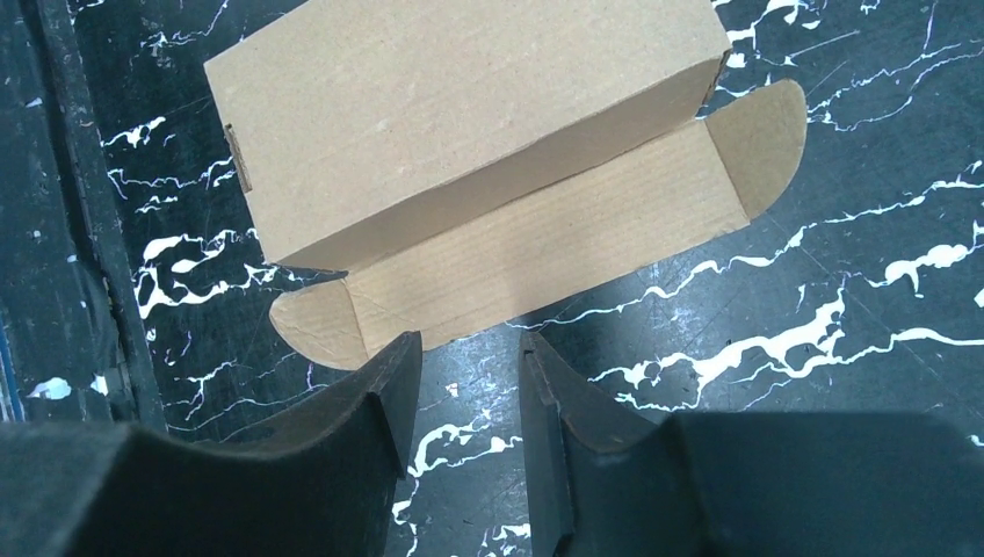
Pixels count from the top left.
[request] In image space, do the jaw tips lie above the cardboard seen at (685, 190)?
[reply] Nope.
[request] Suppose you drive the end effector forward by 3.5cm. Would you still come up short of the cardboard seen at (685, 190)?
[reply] Yep.
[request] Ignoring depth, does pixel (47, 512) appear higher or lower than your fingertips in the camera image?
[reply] Pixel (47, 512) is lower in the camera image.
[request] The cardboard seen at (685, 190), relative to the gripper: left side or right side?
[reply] Should be right.
